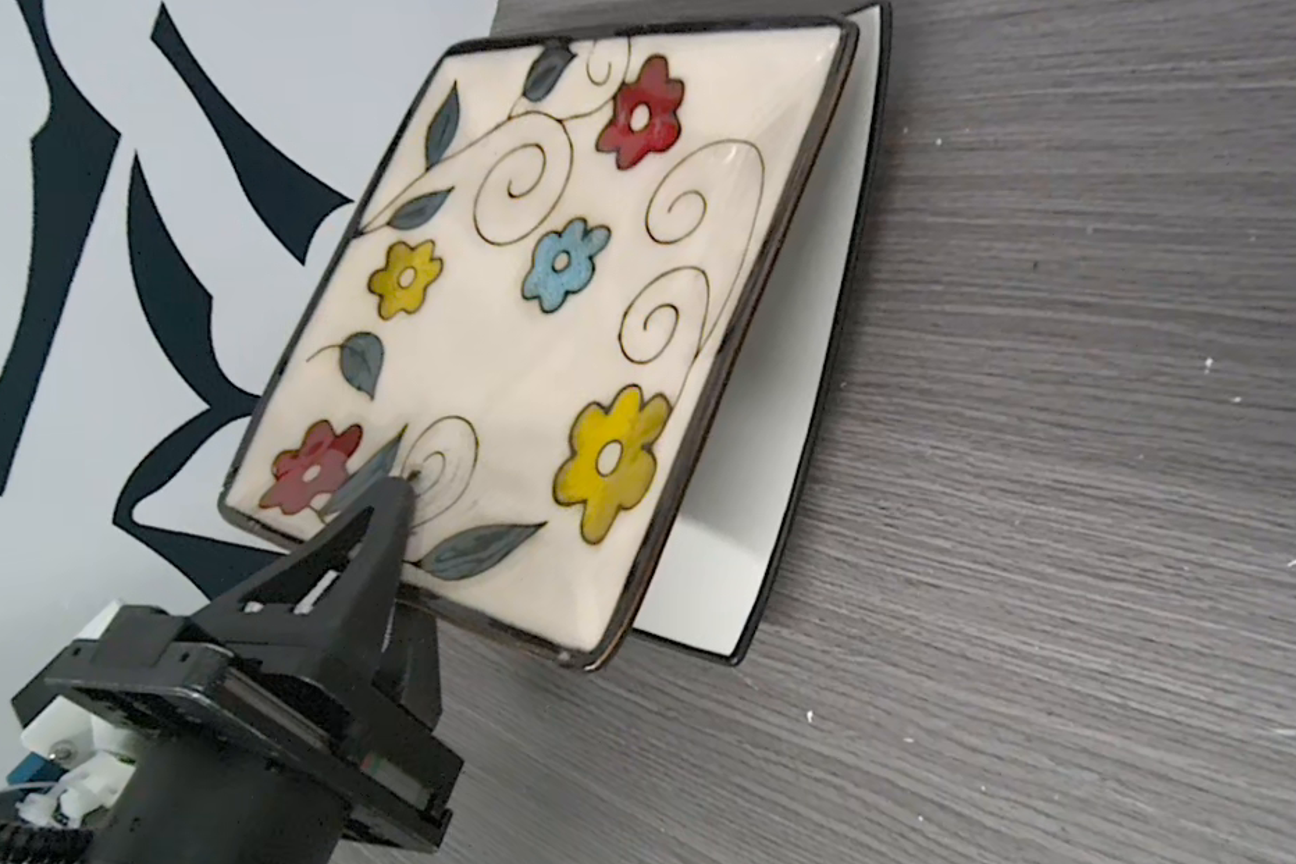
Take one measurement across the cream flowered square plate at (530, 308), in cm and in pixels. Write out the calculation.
Actual size ≈ 20.8 cm
Opposite edges: (417, 583), (634, 32)
Size in pixels = √((634 − 417)² + (583 − 32)²) = 592 px
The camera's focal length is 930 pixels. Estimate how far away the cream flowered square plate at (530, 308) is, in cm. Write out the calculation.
Distance from the camera = focal length × actual size ÷ size in pixels = 930 × 20.8 ÷ 592 = 32.7 cm
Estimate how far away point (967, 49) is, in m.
0.320
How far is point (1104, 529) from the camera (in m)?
0.266
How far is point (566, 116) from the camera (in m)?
0.356
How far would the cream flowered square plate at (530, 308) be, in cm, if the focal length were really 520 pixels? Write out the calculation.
Distance from the camera = focal length × actual size ÷ size in pixels = 520 × 20.8 ÷ 592 = 18.3 cm
